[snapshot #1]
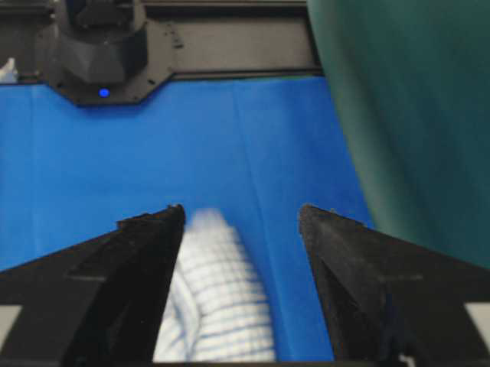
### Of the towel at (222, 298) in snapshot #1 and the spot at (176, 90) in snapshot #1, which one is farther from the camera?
the spot at (176, 90) in snapshot #1

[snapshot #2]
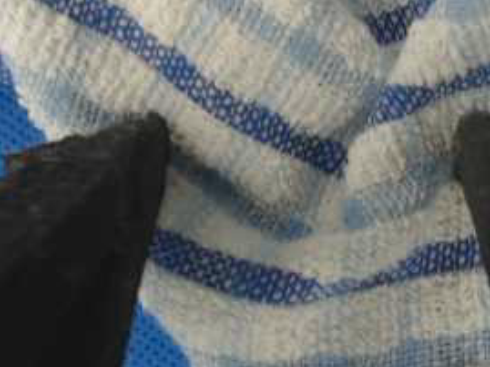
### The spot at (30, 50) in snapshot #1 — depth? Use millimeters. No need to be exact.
642 millimeters

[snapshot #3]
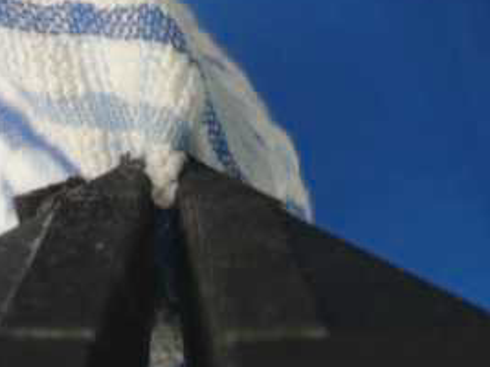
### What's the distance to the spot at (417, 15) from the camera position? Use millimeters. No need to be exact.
376 millimeters

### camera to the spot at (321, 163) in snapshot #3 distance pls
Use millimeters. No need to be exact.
374 millimeters

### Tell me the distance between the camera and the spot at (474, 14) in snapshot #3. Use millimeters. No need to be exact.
378 millimeters

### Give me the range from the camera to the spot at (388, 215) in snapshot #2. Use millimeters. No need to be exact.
165 millimeters

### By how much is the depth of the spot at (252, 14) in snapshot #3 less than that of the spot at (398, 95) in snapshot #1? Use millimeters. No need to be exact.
207 millimeters

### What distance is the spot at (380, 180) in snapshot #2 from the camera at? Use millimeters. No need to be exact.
163 millimeters

